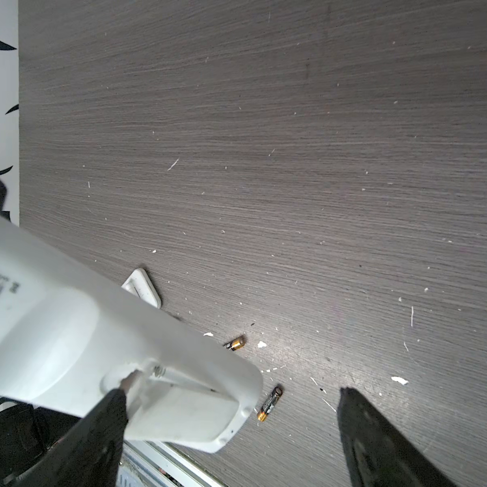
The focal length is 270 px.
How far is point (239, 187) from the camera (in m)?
0.32
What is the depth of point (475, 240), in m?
0.21
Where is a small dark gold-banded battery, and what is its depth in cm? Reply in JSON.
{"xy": [278, 391], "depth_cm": 30.3}
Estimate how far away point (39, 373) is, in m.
0.09
